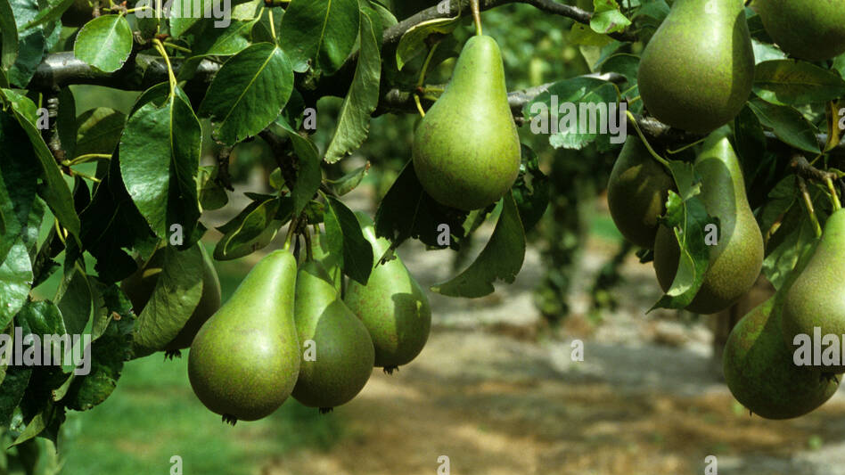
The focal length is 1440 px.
Operator: From where this photo was taken, how far away is the green leaf @ (x=162, y=159) in m?
Robot: approximately 0.704 metres
Operator: Give me the direct distance from the spot at pixel (x=488, y=175) to the green leaf @ (x=162, y=159). Give it in m.
Robot: approximately 0.159 metres
Operator: How far does the camera sit from the cluster of pears @ (x=295, y=331) in m?
Robot: approximately 0.747 metres
Operator: So how far is the cluster of pears @ (x=295, y=331) from the spot at pixel (x=337, y=9) in m?
Robot: approximately 0.168 metres
Operator: Could you estimate how far the spot at pixel (x=337, y=9) is from the camera in m?
Robot: approximately 0.740 metres
Operator: Please tell me the depth of the spot at pixel (x=488, y=175) as seen from the camera. Give it in m.
Robot: approximately 0.706 metres
Operator: Check whether the distance from the camera to the spot at pixel (x=47, y=336) exceeds 0.3 metres. Return a boolean.
Robot: true
Operator: How far into the scene is the spot at pixel (x=102, y=327), counting from the camera in m?
Robot: approximately 0.744 metres
